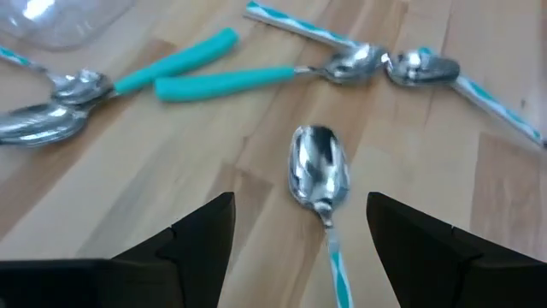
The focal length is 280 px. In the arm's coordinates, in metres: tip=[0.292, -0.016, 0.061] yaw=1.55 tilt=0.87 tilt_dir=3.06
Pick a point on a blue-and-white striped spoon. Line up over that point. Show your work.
Blue-and-white striped spoon: at (318, 183)
Going straight down, the gripper lands at: (285, 244)
Gap right in the image ~ 0.021 m
Gap up in the image ~ 0.036 m
Image right, in the arm's axes = (cos(yaw), sin(yaw)) = (cos(1.55), sin(1.55)) = (0.021, 1.000)
Image up, in the arm's axes = (-sin(yaw), cos(yaw)) = (-1.000, 0.021)
Move = gap right * image right + gap up * image up = 0.021 * (0.021, 1.000) + 0.036 * (-1.000, 0.021) = (-0.036, 0.022) m
New position = tip + move = (0.292, -0.016) + (-0.036, 0.022) = (0.256, 0.006) m
Length of the move = sqrt((-0.036)**2 + 0.022**2) = 0.042 m
Already lined up (within 0.02 m)? 0.042 >= 0.02, so no
